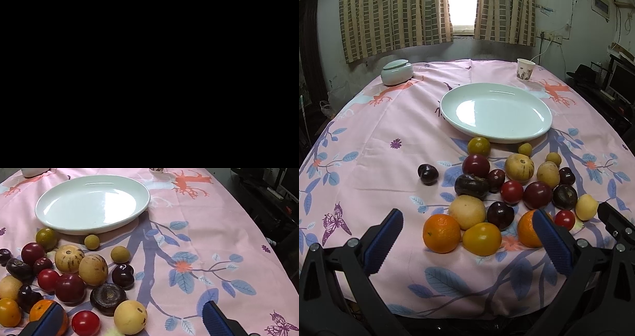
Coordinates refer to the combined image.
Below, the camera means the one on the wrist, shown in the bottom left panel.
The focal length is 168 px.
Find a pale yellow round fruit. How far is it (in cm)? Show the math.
Position in the image: (130, 317)
Edges: (113, 315), (147, 320)
Span in the image = √((147 − 113)² + (320 − 315)²) = 34 px
Actual span ≈ 3.6 cm
Distance from the camera = focal length × actual span / span in the image = 168 × 3.6 / 34 = 17.8 cm
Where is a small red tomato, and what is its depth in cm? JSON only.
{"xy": [85, 323], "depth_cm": 16.2}
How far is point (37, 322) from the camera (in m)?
0.078
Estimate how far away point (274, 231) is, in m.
0.706
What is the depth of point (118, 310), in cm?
17.3
